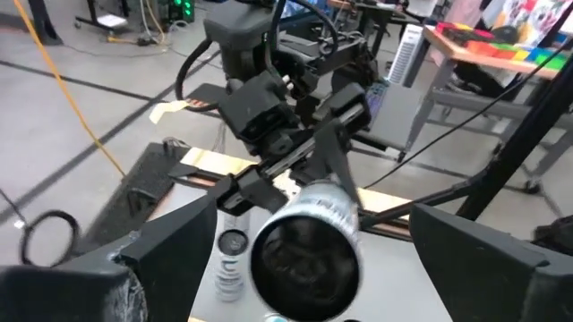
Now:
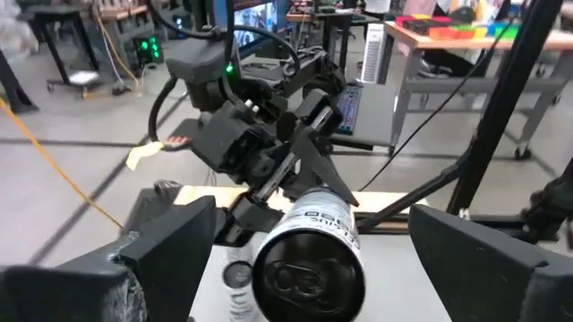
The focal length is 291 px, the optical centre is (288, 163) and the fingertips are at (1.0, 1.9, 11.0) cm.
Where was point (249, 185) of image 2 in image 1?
[261, 159]
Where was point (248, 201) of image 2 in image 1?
[256, 174]
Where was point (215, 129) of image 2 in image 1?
[245, 97]
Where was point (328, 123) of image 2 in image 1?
[355, 120]
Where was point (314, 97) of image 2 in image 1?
[350, 91]
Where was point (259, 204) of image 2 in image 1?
[266, 180]
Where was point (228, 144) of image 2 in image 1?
[255, 114]
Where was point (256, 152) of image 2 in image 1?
[278, 129]
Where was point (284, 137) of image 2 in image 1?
[307, 122]
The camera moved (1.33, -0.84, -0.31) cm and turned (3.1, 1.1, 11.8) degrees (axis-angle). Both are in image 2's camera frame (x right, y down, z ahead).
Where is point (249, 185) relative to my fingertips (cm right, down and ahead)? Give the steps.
In image 1: (261, 159)
Lens distortion: small
Without the rotation = (261, 159) rotated by (-3.1, -1.1, -11.8) degrees = (257, 181)
Parallax in x = 257 - 249 = 8 px, too small to triangulate
Depth ≈ 28.3 cm
Right of the camera = (x - centre x) * depth / focal length = (249 - 288) * 28.3 / 291 = -3.8 cm
Down from the camera = (y - centre y) * depth / focal length = (185 - 163) * 28.3 / 291 = 2.1 cm
Offset = (right, down, depth) - fingertips = (-3.8, 2.1, 28.3) - (1.0, 1.9, 11.0) = (-4.8, 0.2, 17.3) cm
Between the fingers? no
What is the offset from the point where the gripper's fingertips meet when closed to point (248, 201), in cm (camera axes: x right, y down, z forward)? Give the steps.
In image 1: (256, 174)
Lens distortion: small
Without the rotation = (256, 174) rotated by (-3.1, -1.1, -11.8) degrees = (255, 197)
Parallax in x = 255 - 248 = 7 px, too small to triangulate
Depth ≈ 27.8 cm
Right of the camera = (x - centre x) * depth / focal length = (248 - 288) * 27.8 / 291 = -3.8 cm
Down from the camera = (y - centre y) * depth / focal length = (201 - 163) * 27.8 / 291 = 3.6 cm
Offset = (right, down, depth) - fingertips = (-3.8, 3.6, 27.8) - (1.0, 1.9, 11.0) = (-4.8, 1.7, 16.8) cm
Between the fingers? no
